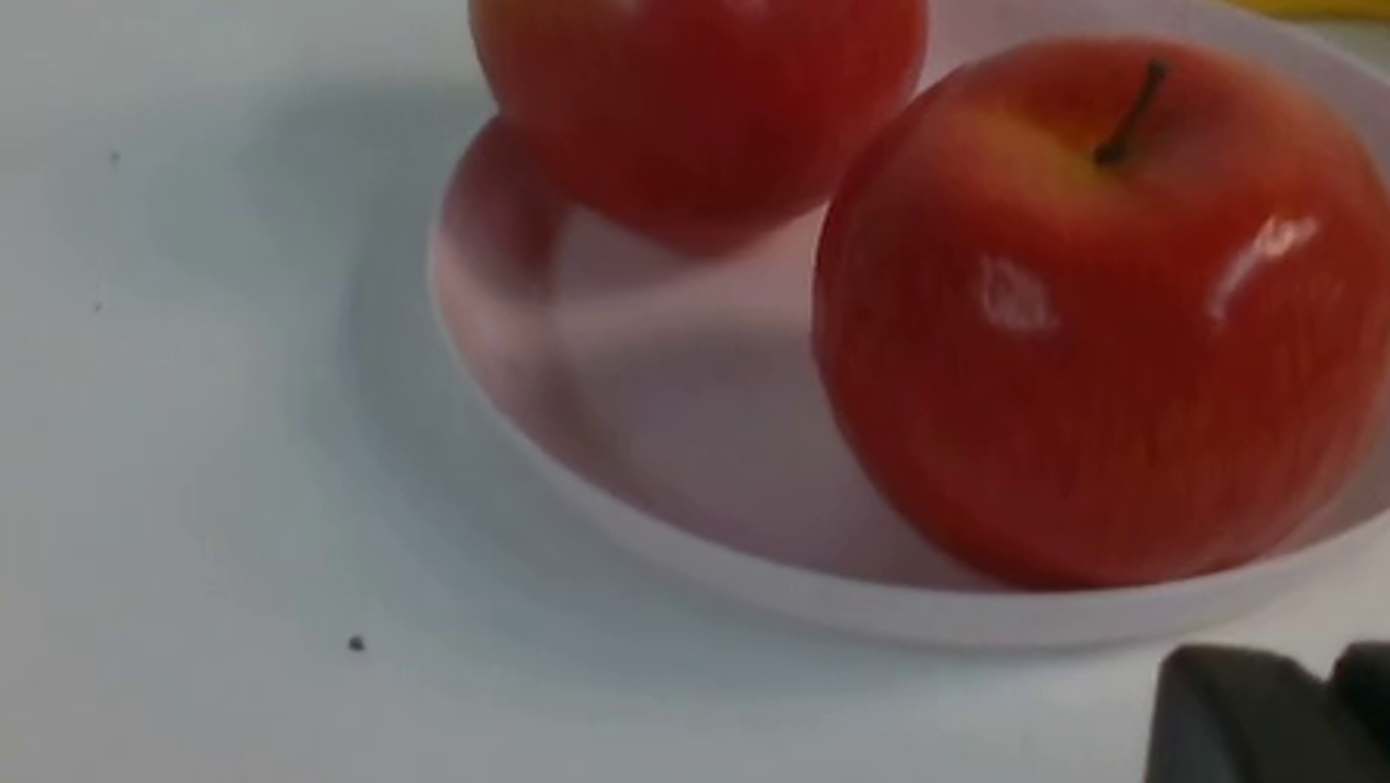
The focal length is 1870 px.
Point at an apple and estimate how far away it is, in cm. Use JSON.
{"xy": [1109, 295], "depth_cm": 23.8}
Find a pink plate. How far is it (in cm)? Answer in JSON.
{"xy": [648, 372], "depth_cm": 32.7}
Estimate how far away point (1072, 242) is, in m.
0.240
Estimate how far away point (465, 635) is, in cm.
28.7
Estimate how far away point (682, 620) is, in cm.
28.8
